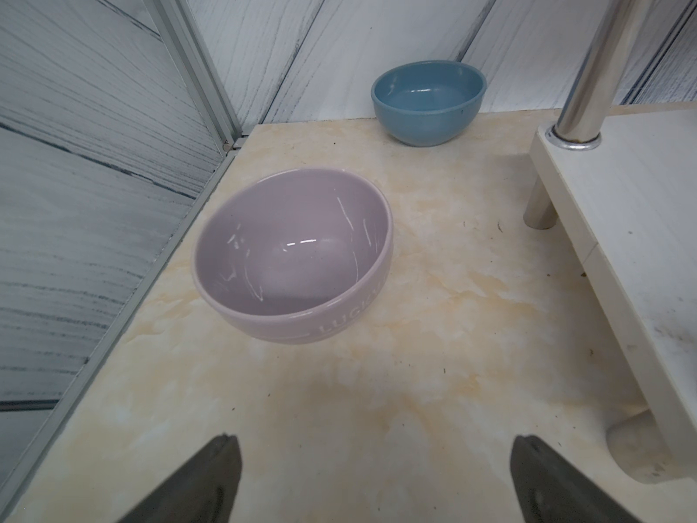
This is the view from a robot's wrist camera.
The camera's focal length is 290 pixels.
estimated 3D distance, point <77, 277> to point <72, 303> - 2 cm
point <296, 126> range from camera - 39 cm
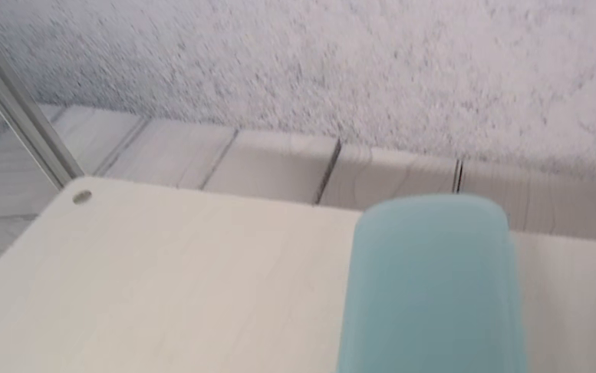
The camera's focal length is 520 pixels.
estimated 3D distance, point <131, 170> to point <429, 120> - 30 cm
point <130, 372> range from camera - 24 cm
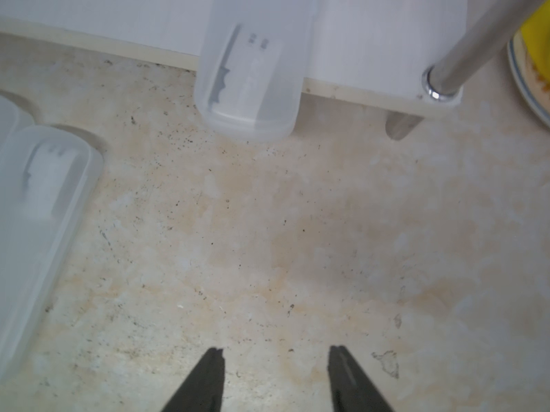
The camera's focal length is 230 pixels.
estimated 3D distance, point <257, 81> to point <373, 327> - 22 cm
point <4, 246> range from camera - 21 cm
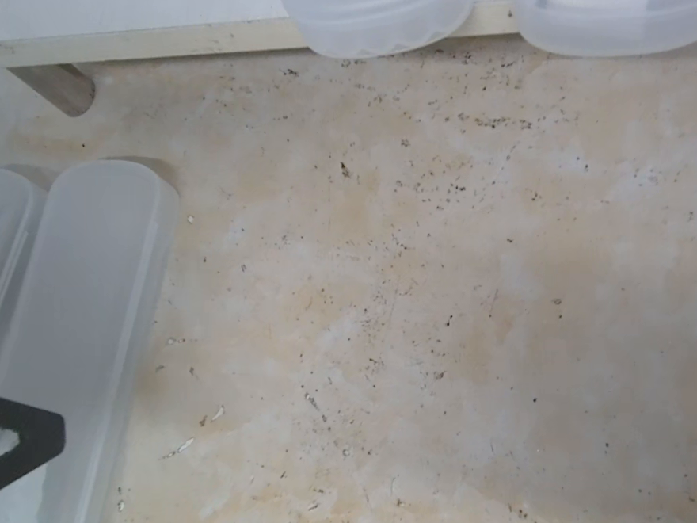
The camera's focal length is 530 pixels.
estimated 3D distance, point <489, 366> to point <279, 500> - 11 cm
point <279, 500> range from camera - 24 cm
